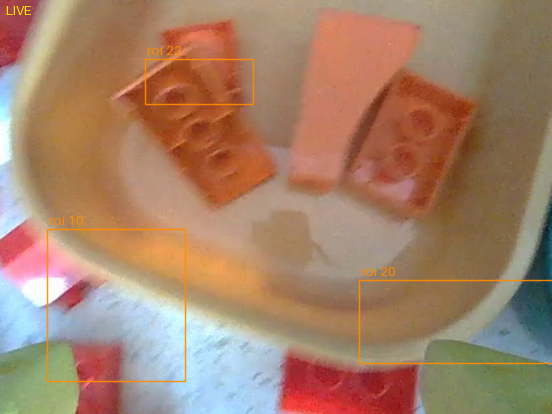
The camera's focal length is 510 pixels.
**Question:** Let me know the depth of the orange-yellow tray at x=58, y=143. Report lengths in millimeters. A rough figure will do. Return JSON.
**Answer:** {"result_mm": 171}

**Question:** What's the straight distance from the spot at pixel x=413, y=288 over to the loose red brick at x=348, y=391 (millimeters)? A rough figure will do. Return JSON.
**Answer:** {"result_mm": 44}

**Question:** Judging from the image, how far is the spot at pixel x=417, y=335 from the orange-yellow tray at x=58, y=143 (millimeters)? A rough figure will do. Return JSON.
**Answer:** {"result_mm": 132}

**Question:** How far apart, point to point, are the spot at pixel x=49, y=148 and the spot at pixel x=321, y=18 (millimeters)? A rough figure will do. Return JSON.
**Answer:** {"result_mm": 108}

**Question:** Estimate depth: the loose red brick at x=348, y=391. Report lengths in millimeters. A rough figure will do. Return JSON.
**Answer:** {"result_mm": 185}

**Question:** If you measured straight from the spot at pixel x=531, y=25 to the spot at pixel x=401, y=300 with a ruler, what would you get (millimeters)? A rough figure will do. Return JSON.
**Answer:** {"result_mm": 109}

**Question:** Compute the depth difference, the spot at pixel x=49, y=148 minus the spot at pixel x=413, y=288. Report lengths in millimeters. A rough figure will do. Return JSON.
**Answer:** {"result_mm": -28}

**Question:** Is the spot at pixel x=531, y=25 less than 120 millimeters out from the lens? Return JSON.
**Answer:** {"result": false}

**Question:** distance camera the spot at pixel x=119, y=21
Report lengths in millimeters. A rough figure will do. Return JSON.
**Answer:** {"result_mm": 191}

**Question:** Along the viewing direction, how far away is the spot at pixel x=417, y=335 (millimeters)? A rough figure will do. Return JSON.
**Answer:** {"result_mm": 146}

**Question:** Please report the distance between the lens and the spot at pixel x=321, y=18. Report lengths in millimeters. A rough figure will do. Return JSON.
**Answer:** {"result_mm": 185}

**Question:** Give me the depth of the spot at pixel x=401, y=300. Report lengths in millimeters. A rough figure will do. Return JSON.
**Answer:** {"result_mm": 191}

